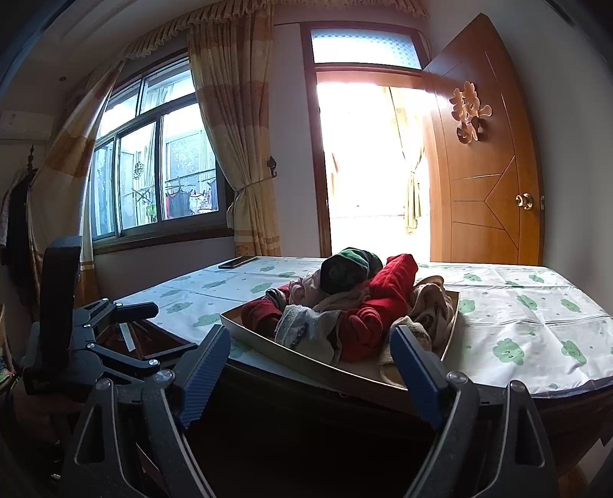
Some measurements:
For this image, determine the depth of the surface at (198, 355).

0.08 m

Depth to the surface at (204, 221), please.

1.43 m

How far is the surface at (180, 84) from where the picture was taken?

1.28 m

At what distance from the camera does the surface at (395, 149) appear?

2.45 m

The surface at (431, 79) — depth?

0.98 m

Depth comparison between the surface at (166, 289) and the surface at (213, 166): which is farther?

the surface at (213, 166)

